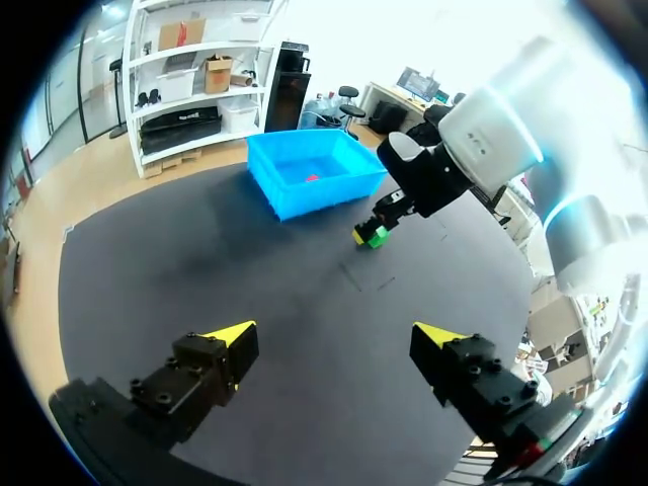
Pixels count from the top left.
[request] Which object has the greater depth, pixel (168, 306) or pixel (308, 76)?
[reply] Pixel (308, 76).
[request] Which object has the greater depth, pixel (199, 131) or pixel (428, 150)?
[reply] Pixel (199, 131).
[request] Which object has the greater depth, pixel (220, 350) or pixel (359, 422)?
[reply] Pixel (359, 422).
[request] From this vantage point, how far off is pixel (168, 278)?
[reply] 0.216 m.
